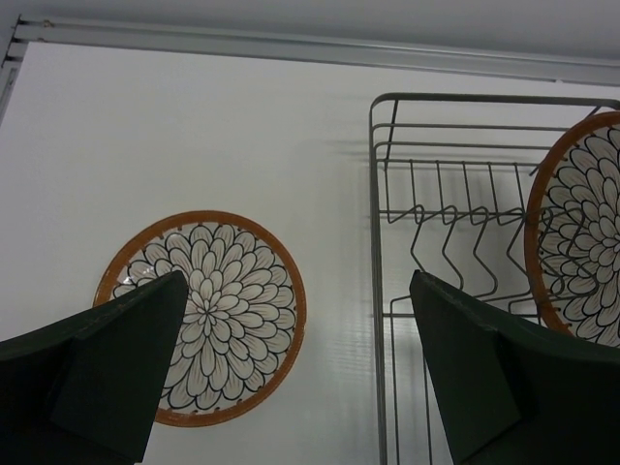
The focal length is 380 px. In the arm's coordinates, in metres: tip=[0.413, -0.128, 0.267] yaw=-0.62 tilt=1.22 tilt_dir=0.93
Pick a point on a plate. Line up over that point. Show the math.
Plate: pixel (242, 329)
Going straight down, the gripper lands at: (293, 333)
Gap right in the picture: about -0.052 m
Gap up in the picture: about 0.006 m
Picture right, in the arm's axes = (cos(yaw), sin(yaw)) = (cos(-0.62), sin(-0.62)) = (0.814, -0.581)
Picture up, in the arm's axes = (-sin(yaw), cos(yaw)) = (0.581, 0.814)
Move = gap right * picture right + gap up * picture up = -0.052 * (0.814, -0.581) + 0.006 * (0.581, 0.814) = (-0.039, 0.035) m
Goal = tip + move = (0.413, -0.128) + (-0.039, 0.035) = (0.374, -0.093) m
Length of the move = sqrt((-0.039)^2 + 0.035^2) = 0.052 m
Already lined up (within 0.02 m)? 0.052 >= 0.02, so no
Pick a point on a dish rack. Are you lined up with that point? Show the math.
Dish rack: pixel (455, 157)
Going straight down, the gripper lands at: (293, 333)
Gap right in the picture: about 0.194 m
Gap up in the picture: about 0.205 m
Picture right, in the arm's axes = (cos(yaw), sin(yaw)) = (cos(-0.62), sin(-0.62)) = (0.814, -0.581)
Picture up, in the arm's axes = (-sin(yaw), cos(yaw)) = (0.581, 0.814)
Move = gap right * picture right + gap up * picture up = 0.194 * (0.814, -0.581) + 0.205 * (0.581, 0.814) = (0.277, 0.054) m
Goal = tip + move = (0.413, -0.128) + (0.277, 0.054) = (0.690, -0.074) m
Length of the move = sqrt(0.277^2 + 0.054^2) = 0.282 m
Lined up (within 0.02 m)? 0.282 >= 0.02, so no
